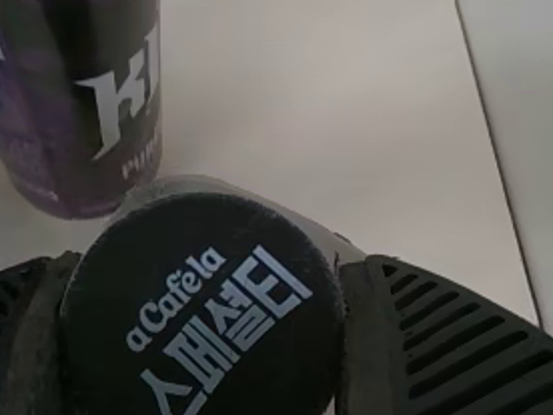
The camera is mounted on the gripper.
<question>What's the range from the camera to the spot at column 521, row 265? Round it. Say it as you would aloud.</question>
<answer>twelve inches</answer>
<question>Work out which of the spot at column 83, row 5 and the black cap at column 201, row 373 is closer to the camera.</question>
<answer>the black cap at column 201, row 373</answer>
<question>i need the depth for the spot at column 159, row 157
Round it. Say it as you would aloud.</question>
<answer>eleven inches</answer>
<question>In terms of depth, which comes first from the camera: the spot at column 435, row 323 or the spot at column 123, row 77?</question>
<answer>the spot at column 435, row 323</answer>
